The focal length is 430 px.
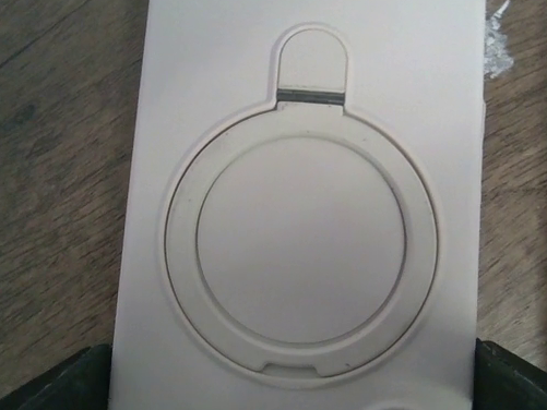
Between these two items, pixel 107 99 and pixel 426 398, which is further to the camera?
pixel 107 99

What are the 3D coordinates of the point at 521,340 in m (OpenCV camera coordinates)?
(0.056, 0.031, 0.094)

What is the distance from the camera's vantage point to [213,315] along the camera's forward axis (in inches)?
3.40

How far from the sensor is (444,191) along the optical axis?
87mm

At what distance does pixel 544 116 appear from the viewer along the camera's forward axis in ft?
0.327

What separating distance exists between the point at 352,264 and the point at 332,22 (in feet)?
0.168

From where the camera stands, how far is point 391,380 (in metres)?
0.083

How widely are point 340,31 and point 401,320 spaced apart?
0.061 m

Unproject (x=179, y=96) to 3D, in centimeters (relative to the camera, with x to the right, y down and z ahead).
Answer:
(-2.0, -2.3, 9.2)

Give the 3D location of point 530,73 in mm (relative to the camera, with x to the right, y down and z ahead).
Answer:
(62, -32, 101)

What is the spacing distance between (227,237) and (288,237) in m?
0.013

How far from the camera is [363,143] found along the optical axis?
88 mm

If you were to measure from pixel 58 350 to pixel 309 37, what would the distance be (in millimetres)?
91

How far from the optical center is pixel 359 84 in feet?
0.294

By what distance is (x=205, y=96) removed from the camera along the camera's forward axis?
0.092 m

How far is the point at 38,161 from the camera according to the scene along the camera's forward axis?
10.4 cm

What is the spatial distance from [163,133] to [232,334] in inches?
1.75

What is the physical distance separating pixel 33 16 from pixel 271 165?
0.074 m

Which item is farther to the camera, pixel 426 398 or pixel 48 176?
pixel 48 176

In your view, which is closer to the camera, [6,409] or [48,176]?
[6,409]

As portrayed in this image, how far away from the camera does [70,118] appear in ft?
0.345
